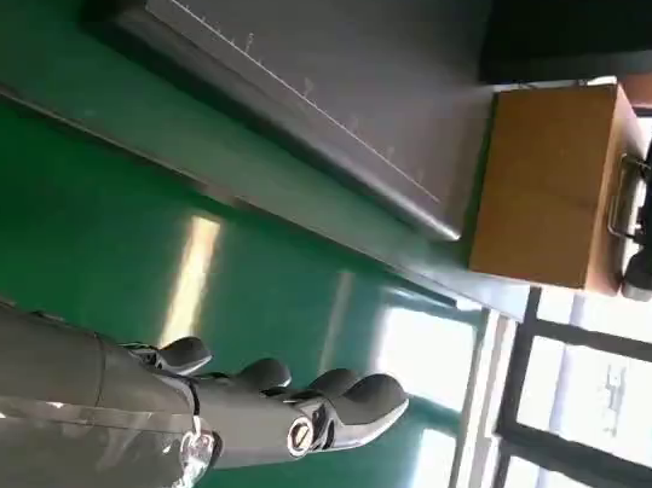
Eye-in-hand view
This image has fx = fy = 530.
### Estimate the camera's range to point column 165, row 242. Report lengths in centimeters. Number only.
31.6

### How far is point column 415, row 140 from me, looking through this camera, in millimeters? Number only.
420

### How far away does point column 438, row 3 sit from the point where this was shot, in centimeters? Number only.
42.1

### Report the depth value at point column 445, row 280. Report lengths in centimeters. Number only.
58.9

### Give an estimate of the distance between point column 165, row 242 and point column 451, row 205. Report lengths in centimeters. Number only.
27.3

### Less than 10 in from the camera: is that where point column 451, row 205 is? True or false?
false

